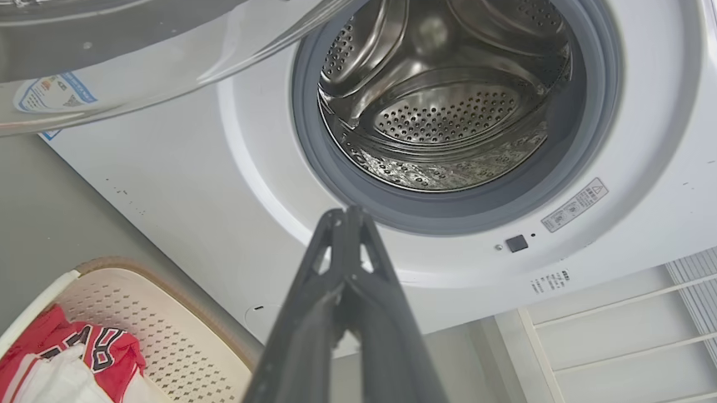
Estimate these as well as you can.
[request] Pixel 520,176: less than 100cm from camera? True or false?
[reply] True
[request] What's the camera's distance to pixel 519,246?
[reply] ~53.3cm
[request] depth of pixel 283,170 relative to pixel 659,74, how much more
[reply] ~12.0cm
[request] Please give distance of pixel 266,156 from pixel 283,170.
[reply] ~2.7cm
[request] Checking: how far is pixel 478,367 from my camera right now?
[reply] ~166.2cm
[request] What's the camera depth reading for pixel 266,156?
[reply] ~50.4cm
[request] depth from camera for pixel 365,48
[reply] ~78.0cm
